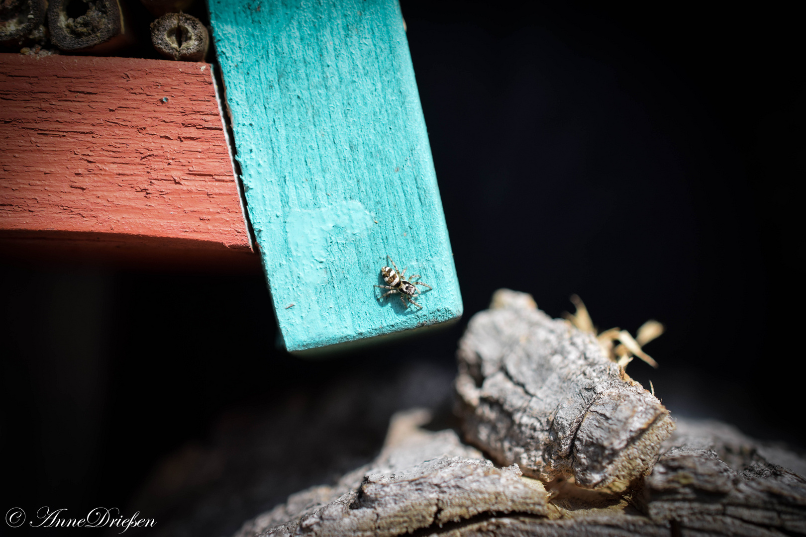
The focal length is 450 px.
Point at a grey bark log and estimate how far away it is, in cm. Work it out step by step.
Pixel: (553, 399)
Endpoints: (464, 335), (650, 469)
Span in pixels = √((650 − 464)² + (469 − 335)²) = 229 px
Physical span ≈ 3.1 cm
Depth = focal length × physical span / span in pixels = 450 × 3.1 / 229 = 6.1 cm
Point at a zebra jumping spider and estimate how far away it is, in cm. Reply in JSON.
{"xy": [400, 284], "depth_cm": 5.6}
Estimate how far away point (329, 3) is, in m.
0.056
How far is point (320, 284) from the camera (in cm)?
5.6
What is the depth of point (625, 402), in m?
0.052
